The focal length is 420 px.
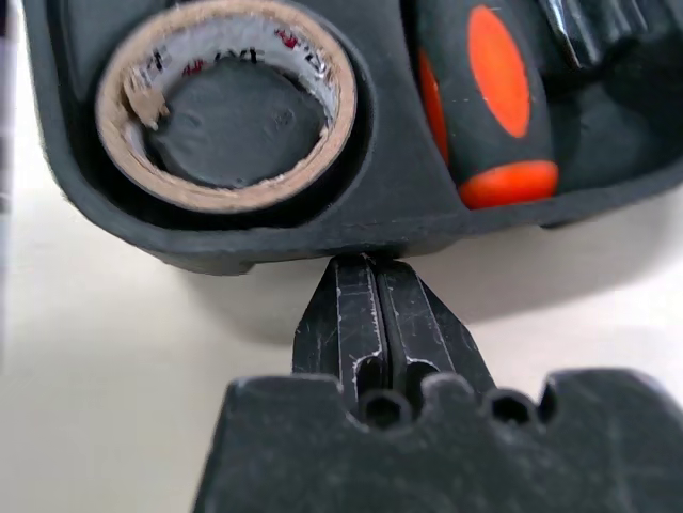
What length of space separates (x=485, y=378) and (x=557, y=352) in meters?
0.05

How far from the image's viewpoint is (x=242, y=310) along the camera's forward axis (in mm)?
104

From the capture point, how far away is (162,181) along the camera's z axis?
0.269 feet

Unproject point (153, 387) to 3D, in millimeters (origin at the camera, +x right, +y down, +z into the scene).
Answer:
(-43, 32, 99)

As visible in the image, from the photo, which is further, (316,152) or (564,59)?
(564,59)

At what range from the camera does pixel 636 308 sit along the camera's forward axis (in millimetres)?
106

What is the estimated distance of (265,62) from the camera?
0.10m

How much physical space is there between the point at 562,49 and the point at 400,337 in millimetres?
96

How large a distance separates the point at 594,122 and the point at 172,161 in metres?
0.11

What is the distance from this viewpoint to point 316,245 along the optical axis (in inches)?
3.04

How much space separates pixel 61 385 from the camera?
9.9 centimetres

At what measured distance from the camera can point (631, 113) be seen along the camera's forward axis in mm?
113

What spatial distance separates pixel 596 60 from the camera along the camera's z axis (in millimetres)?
112

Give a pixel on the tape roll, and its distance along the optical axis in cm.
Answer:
(226, 102), 9.8 cm

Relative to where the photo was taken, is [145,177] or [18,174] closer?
[145,177]

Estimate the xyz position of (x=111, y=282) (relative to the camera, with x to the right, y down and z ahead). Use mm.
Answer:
(-57, 7, 107)

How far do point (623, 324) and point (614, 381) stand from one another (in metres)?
0.06
